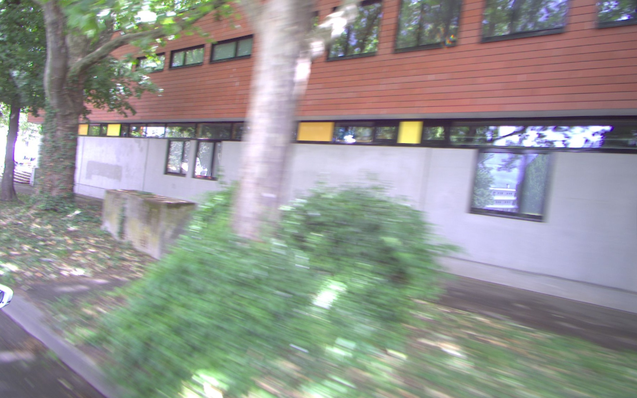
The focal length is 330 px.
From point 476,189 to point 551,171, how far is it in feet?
5.08

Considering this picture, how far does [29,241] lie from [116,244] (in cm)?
133

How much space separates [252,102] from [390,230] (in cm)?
190

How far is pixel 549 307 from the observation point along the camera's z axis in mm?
6137

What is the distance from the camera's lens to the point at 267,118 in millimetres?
3306

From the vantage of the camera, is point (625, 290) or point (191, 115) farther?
point (191, 115)

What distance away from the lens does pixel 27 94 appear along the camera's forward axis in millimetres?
7309

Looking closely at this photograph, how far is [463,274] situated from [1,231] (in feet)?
31.4

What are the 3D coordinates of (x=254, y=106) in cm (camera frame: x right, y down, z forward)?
(-67, -100, 336)

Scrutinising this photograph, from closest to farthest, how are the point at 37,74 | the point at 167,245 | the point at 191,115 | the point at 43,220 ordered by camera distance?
the point at 167,245 → the point at 43,220 → the point at 37,74 → the point at 191,115

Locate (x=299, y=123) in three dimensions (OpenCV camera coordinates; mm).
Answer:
(-225, -868, 3510)

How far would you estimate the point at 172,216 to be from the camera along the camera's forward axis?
5.81m

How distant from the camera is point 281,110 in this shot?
3295 millimetres

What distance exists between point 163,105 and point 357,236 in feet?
43.2

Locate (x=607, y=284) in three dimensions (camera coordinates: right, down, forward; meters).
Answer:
(5.86, 1.50, 6.67)

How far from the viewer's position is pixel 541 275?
725 cm

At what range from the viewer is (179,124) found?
48.6 feet

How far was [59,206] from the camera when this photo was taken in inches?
291

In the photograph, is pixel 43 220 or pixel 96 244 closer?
pixel 96 244

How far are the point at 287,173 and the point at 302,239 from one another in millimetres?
1117

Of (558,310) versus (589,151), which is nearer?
(558,310)

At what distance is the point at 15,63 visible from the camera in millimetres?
7104

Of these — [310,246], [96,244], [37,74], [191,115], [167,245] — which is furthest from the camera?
[191,115]
